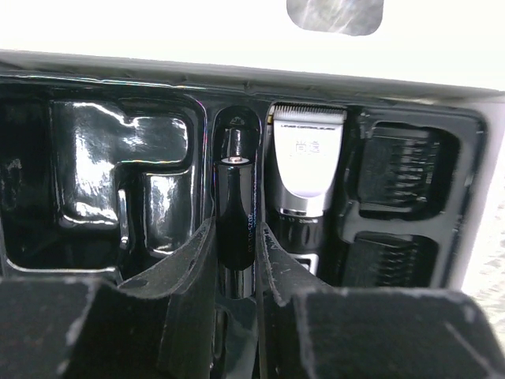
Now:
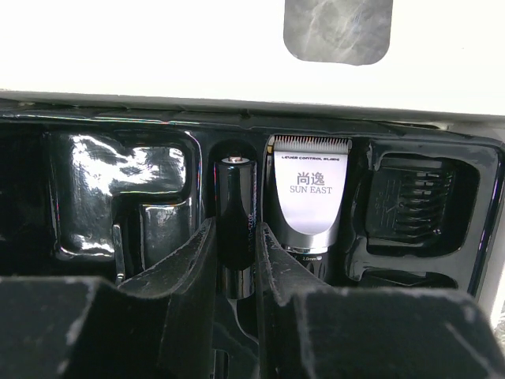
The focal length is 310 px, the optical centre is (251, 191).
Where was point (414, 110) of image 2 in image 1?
[404, 80]
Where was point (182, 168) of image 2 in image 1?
[184, 138]
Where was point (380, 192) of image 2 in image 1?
[372, 159]
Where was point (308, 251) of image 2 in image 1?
[305, 214]
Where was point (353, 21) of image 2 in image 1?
[348, 1]
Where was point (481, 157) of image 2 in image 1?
[463, 127]
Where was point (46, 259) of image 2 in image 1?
[49, 227]
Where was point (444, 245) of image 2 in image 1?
[429, 210]
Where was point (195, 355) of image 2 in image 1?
on the gripper
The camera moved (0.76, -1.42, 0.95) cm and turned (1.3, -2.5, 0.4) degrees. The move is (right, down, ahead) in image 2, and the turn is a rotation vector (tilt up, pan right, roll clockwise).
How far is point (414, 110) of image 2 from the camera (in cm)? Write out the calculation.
Same point in image 1: (404, 80)
Lens distortion: small
With the camera's turn undone = (404, 80) rotated by (-1.3, 2.5, -0.4) degrees = (419, 84)
Parallax in y = 84 - 110 = -26 px
Pixels from centre = 84 - 191 = -107 px
Depth = (focal length * move down - pixels from centre * move ahead) / parallax = (310 * (-1.42) - (-107) * 0.95) / (-26) = (-440.2 - (-101.65)) / (-26) = -338.55 / (-26) = 13.0 cm
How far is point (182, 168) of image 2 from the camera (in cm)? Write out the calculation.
Same point in image 1: (184, 138)
Lens distortion: small
With the camera's turn undone = (184, 138) rotated by (-1.3, 2.5, -0.4) degrees = (198, 146)
Parallax in y = 146 - 168 = -22 px
Pixels from centre = 146 - 191 = -45 px
Depth = (focal length * move down - pixels from centre * move ahead) / parallax = (310 * (-1.42) - (-45) * 0.95) / (-22) = (-440.2 - (-42.75)) / (-22) = -397.45 / (-22) = 18.1 cm
